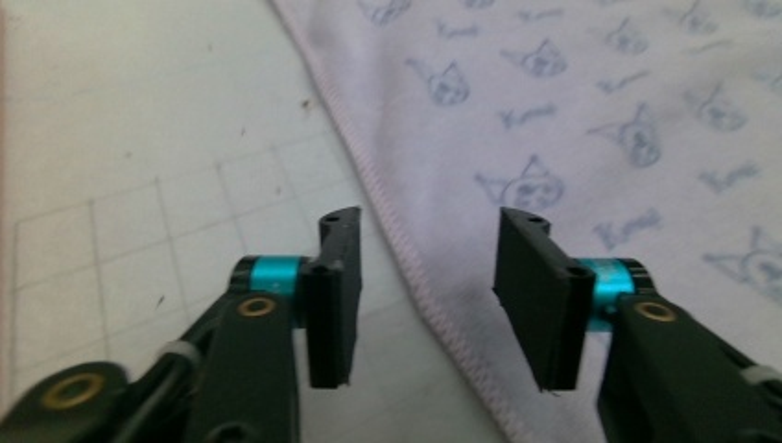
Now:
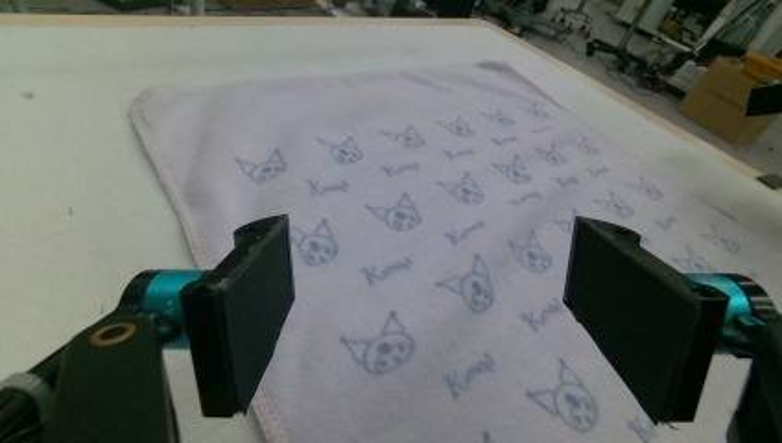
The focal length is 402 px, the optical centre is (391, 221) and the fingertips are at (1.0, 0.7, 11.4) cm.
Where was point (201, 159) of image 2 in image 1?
[323, 2]
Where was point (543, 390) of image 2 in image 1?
[727, 255]
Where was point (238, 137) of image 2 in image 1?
out of view
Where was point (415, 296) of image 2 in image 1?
[562, 142]
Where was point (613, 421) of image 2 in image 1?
out of view
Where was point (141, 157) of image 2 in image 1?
[264, 3]
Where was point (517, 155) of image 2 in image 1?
[698, 2]
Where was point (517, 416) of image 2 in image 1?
[691, 276]
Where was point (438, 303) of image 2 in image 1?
[589, 151]
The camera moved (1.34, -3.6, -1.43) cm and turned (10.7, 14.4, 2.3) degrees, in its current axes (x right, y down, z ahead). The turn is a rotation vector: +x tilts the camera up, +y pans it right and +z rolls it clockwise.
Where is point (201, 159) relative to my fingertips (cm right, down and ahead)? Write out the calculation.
Match in image 1: (323, 2)
Lens distortion: small
With the camera's turn undone = (323, 2) rotated by (-10.7, -14.4, -2.3) degrees = (215, 84)
Shift in y = 84 − 159 = -75 px
Pixels from centre = 84 − 221 = -137 px
Depth = (focal length × move down − pixels from centre × move ahead) ÷ shift = (402 × (-3.6) − (-137) × (-1.43)) ÷ (-75) = (-1447.2 − 195.91) ÷ (-75) = -1643.11 ÷ (-75) = 21.9 cm
Right of the camera = (x − centre x) × depth ÷ focal length = (201 − 391) × 21.9 ÷ 402 = -10.4 cm
Down from the camera = (y − centre y) × depth ÷ focal length = (159 − 221) × 21.9 ÷ 402 = -3.4 cm
From the fingertips = (right, down, depth) − fingertips = (-10.4, -3.4, 21.9) − (1.0, 0.7, 11.4) = (-11.4, -4.1, 10.5) cm
Is that point where the fingertips would close? no
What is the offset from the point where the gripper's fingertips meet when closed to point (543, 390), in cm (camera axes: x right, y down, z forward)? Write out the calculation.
Match in image 1: (727, 255)
Lens distortion: small
With the camera's turn undone = (727, 255) rotated by (-10.7, -14.4, -2.3) degrees = (591, 312)
Shift in y = 312 − 390 = -78 px
Pixels from centre = 312 − 221 = 91 px
Depth = (focal length × move down − pixels from centre × move ahead) ÷ shift = (402 × (-3.6) − 91 × (-1.43)) ÷ (-78) = (-1447.2 − (-130.13)) ÷ (-78) = -1317.07 ÷ (-78) = 16.9 cm
Right of the camera = (x − centre x) × depth ÷ focal length = (543 − 391) × 16.9 ÷ 402 = 6.4 cm
Down from the camera = (y − centre y) × depth ÷ focal length = (390 − 221) × 16.9 ÷ 402 = 7.1 cm
From the fingertips = (right, down, depth) − fingertips = (6.4, 7.1, 16.9) − (1.0, 0.7, 11.4) = (5.4, 6.4, 5.5) cm
Is that point where the fingertips would close? no
